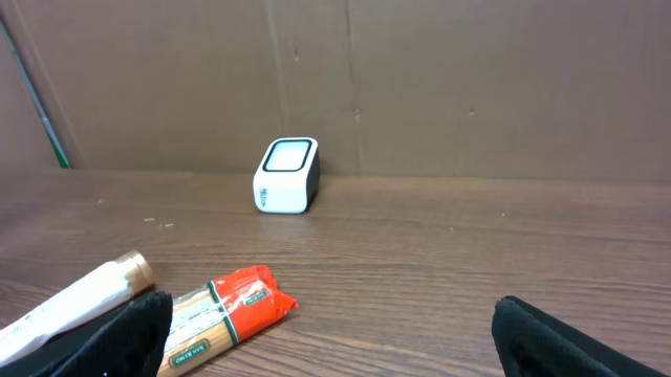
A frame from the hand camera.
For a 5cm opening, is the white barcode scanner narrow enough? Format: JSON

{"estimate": false}

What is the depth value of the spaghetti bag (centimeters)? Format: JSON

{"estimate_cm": 31.7}

